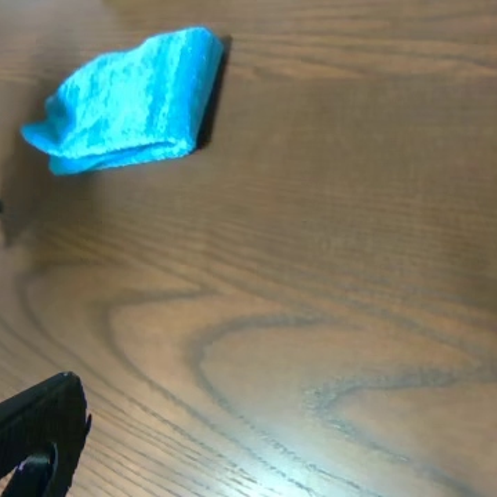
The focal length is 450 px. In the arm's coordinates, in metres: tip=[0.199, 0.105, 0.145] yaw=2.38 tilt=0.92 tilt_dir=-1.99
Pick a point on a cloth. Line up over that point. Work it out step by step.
Cloth: pixel (127, 105)
Where the gripper would land: (421, 430)
Gap right in the image ≈ -0.205 m
Gap up in the image ≈ 0.247 m
Image right, in the arm's axes = (cos(yaw), sin(yaw)) = (cos(2.38), sin(2.38)) = (-0.724, 0.690)
Image up, in the arm's axes = (-sin(yaw), cos(yaw)) = (-0.690, -0.724)
Move = gap right * image right + gap up * image up = -0.205 * (-0.724, 0.690) + 0.247 * (-0.690, -0.724) = (-0.022, -0.320) m
Goal = tip + move = (0.199, 0.105) + (-0.022, -0.320) = (0.177, -0.215) m
Length of the move = sqrt((-0.022)^2 + (-0.320)^2) = 0.321 m
Lined up before moving (within 0.02 m)? 0.321 >= 0.02, so no
